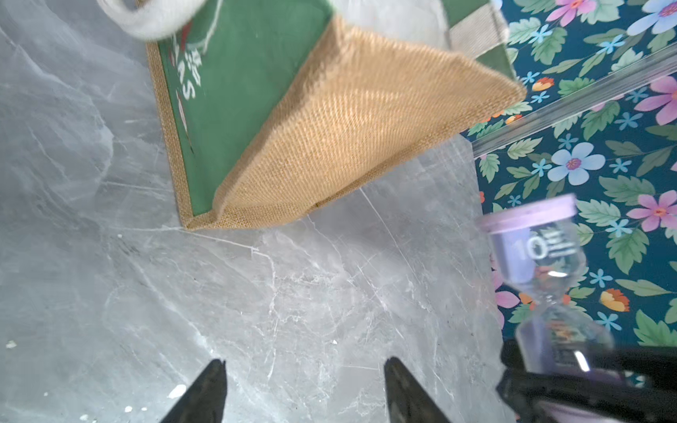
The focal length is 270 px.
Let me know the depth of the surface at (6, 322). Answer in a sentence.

The surface at (6, 322) appears at a camera distance of 16.0 cm.

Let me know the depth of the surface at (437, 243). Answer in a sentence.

The surface at (437, 243) appears at a camera distance of 53.0 cm.

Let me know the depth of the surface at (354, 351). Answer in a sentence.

The surface at (354, 351) appears at a camera distance of 34.2 cm.

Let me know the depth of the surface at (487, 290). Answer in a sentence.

The surface at (487, 290) appears at a camera distance of 60.8 cm.

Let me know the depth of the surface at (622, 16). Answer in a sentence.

The surface at (622, 16) appears at a camera distance of 51.1 cm.

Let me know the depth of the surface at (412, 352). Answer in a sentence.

The surface at (412, 352) appears at a camera distance of 41.0 cm.

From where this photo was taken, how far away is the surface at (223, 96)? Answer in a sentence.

From the lens, the surface at (223, 96) is about 15.5 cm away.

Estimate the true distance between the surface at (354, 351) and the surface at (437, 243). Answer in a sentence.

Going straight from the surface at (354, 351) to the surface at (437, 243) covers 27.5 cm.

